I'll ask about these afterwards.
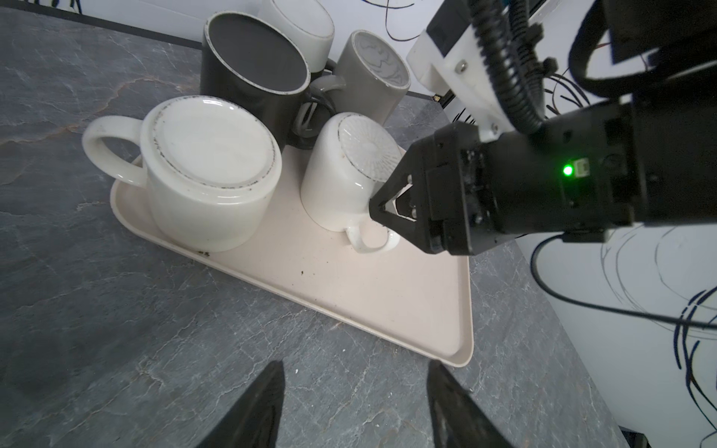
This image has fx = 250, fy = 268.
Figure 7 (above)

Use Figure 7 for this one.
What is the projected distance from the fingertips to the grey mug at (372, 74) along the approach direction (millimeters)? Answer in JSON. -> {"result_mm": 210}
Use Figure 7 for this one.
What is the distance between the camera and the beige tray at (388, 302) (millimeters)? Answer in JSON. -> {"result_mm": 280}
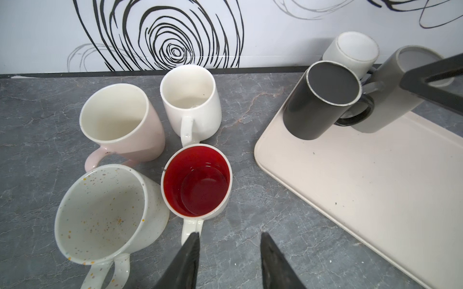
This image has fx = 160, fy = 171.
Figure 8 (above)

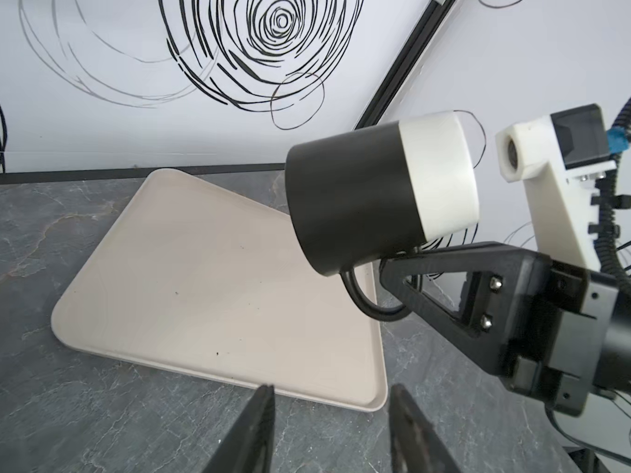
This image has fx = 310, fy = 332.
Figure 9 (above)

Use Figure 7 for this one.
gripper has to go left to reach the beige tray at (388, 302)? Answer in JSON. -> {"result": false}
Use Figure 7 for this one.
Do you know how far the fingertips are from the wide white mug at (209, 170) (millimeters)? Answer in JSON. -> {"result_mm": 134}
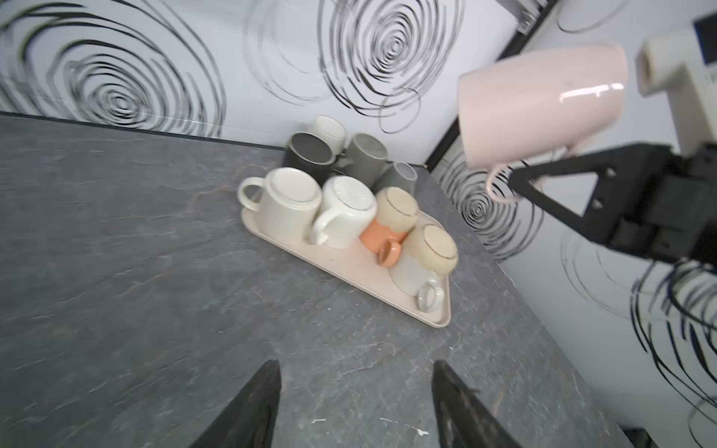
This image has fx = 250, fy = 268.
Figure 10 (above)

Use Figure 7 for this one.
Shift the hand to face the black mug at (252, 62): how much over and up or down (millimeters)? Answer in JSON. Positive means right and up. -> {"right_mm": -74, "up_mm": 107}
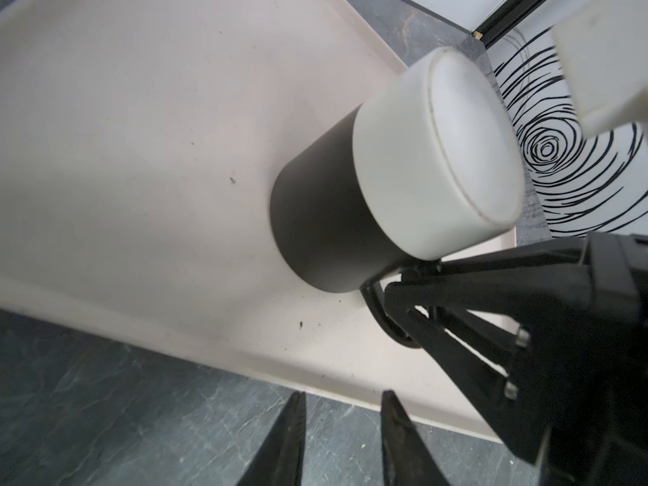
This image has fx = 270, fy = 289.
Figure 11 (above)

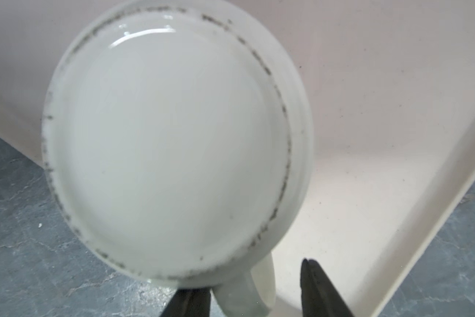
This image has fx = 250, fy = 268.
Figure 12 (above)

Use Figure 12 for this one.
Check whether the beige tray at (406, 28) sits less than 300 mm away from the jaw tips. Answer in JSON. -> {"result": true}
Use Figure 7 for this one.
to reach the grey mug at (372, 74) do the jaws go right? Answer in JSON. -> {"result": true}
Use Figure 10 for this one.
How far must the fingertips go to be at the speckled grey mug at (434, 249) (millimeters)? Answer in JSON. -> {"result_mm": 320}
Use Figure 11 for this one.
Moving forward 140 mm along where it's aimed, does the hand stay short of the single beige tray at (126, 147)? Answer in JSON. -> {"result": false}
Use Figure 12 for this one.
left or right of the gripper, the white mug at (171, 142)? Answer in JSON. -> {"result": "left"}
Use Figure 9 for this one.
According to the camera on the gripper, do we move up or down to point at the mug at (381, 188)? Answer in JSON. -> {"result": "up"}
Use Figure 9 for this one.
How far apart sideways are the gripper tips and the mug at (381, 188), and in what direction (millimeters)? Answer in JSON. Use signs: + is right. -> {"right_mm": 29}
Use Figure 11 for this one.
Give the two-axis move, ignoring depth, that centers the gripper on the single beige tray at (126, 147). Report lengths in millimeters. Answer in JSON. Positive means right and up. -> {"right_mm": -96, "up_mm": 71}
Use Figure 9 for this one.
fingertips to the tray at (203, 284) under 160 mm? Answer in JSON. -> {"result": false}
